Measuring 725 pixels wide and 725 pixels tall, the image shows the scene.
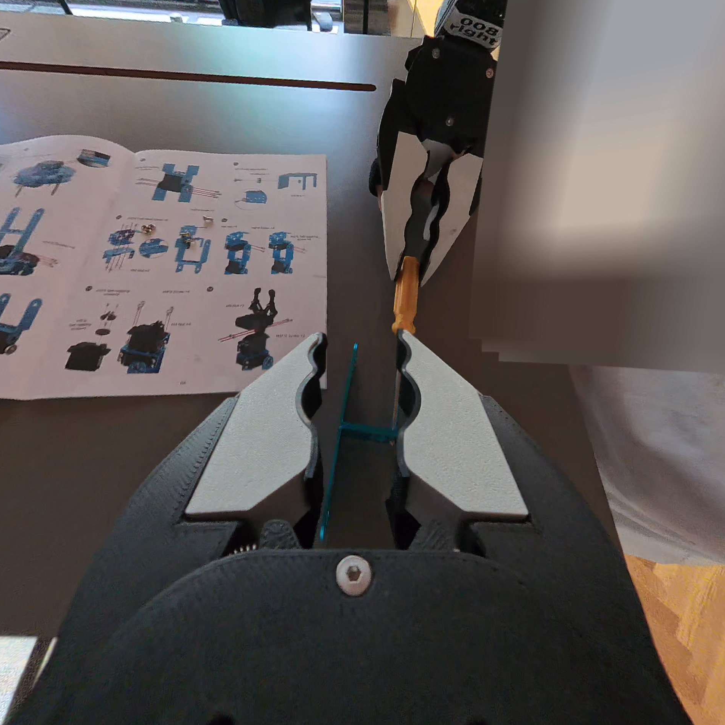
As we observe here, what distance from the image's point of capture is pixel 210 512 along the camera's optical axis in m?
0.06

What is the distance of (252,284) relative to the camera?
265mm

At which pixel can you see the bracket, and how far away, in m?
(370,430), 0.191 m

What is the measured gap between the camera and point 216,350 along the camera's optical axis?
23.6 centimetres

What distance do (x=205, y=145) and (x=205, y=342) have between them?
26.2 cm

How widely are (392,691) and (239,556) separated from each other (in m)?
0.03

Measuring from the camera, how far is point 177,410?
21.4cm

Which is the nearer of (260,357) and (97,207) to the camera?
(260,357)

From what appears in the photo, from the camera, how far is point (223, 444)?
3.10 inches

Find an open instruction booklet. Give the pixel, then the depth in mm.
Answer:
(156, 254), 274 mm

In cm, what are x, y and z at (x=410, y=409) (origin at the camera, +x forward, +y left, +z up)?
(10.5, -1.6, -1.6)

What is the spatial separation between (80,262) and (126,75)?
350 millimetres

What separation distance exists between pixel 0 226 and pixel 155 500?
1.205ft

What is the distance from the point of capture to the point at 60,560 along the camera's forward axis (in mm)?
174

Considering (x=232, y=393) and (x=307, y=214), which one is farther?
(x=307, y=214)

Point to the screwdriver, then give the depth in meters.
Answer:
[405, 298], 0.232 meters

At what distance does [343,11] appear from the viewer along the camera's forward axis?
2141 mm

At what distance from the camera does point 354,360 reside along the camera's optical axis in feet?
0.74

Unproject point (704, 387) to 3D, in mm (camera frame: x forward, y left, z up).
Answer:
(192, -214, -16)

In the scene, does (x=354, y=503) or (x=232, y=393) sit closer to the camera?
(x=354, y=503)
